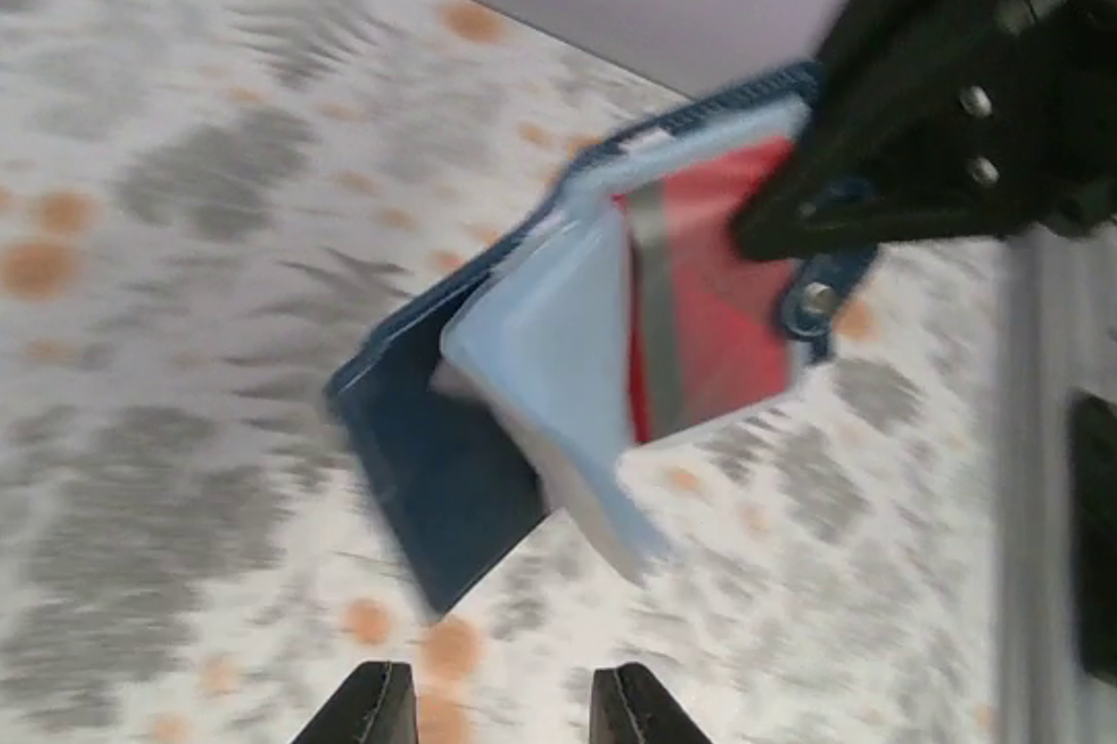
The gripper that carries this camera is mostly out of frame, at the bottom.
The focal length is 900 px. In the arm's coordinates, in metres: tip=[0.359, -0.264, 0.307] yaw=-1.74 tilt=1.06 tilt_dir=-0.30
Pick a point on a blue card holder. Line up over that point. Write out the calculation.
Blue card holder: at (452, 483)
Spot straight below the gripper: below the image
Error right in the image ≈ 0.010 m
Error up in the image ≈ 0.087 m
Image right, in the arm's axes = (cos(yaw), sin(yaw)) = (cos(-1.74), sin(-1.74)) = (-0.168, -0.986)
Image up, in the arm's axes = (-sin(yaw), cos(yaw)) = (0.986, -0.168)
Move = error right × image right + error up × image up = 0.010 × (-0.168, -0.986) + 0.087 × (0.986, -0.168) = (0.084, -0.024) m
Target = tip + move = (0.359, -0.264) + (0.084, -0.024) = (0.443, -0.288) m
Length of the move = √(0.084² + (-0.024)²) = 0.087 m
Lined up already (within 0.02 m)? 0.087 ≥ 0.02, so no
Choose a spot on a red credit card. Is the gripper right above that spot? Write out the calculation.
Red credit card: at (714, 365)
Spot straight below the gripper: below the image
Error right in the image ≈ 0.089 m
Error up in the image ≈ 0.133 m
Image right, in the arm's axes = (cos(yaw), sin(yaw)) = (cos(-1.74), sin(-1.74)) = (-0.168, -0.986)
Image up, in the arm's axes = (-sin(yaw), cos(yaw)) = (0.986, -0.168)
Move = error right × image right + error up × image up = 0.089 × (-0.168, -0.986) + 0.133 × (0.986, -0.168) = (0.116, -0.110) m
Target = tip + move = (0.359, -0.264) + (0.116, -0.110) = (0.475, -0.374) m
Length of the move = √(0.116² + (-0.110)²) = 0.160 m
Lined up (within 0.02 m)? 0.160 ≥ 0.02, so no
